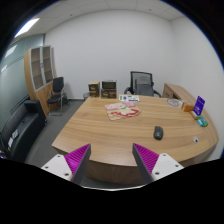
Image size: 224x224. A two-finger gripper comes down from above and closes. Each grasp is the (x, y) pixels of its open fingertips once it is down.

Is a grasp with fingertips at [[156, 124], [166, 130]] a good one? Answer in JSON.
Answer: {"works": false, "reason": "misses"}

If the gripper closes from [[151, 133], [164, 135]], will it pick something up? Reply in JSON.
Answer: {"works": true}

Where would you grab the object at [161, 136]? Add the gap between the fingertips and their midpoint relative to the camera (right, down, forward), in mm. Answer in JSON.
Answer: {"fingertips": [[152, 131], [164, 134]], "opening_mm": 83, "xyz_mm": [278, 130, 464]}

